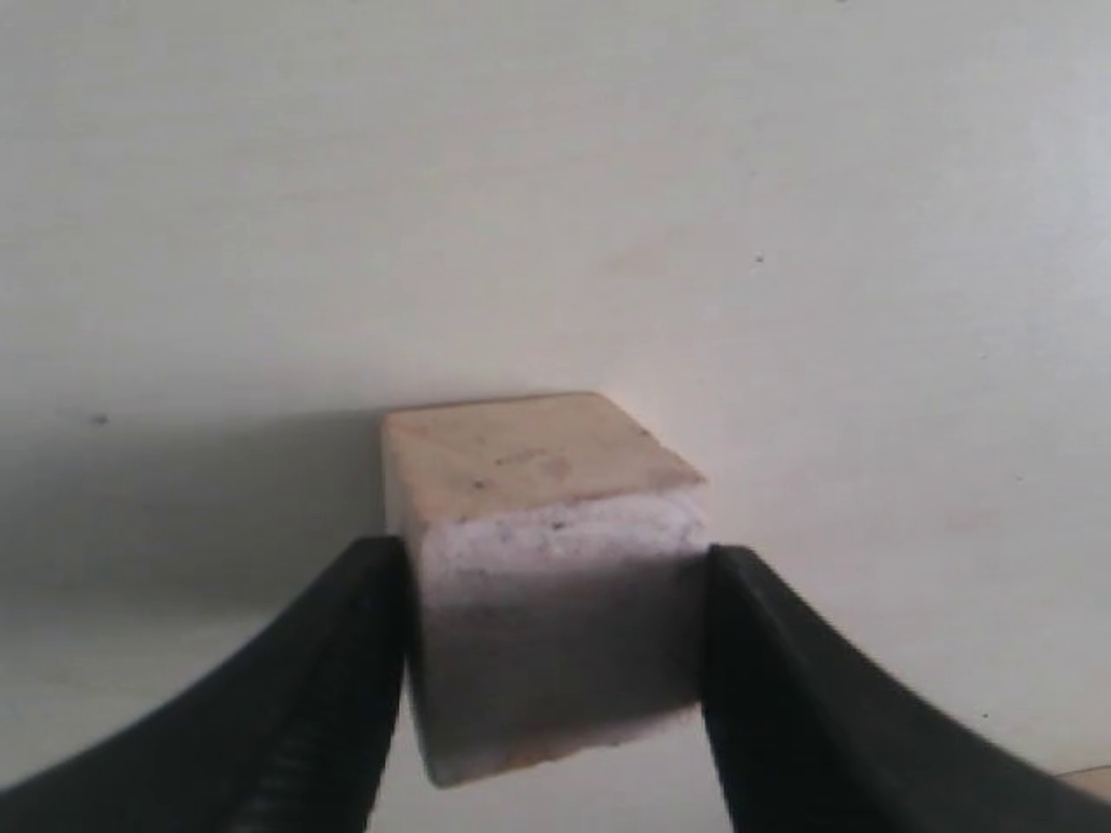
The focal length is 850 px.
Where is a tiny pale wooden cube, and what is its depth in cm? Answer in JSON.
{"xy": [549, 521], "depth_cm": 10.6}
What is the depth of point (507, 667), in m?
0.109
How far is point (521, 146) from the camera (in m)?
0.133
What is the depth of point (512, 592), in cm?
10.7
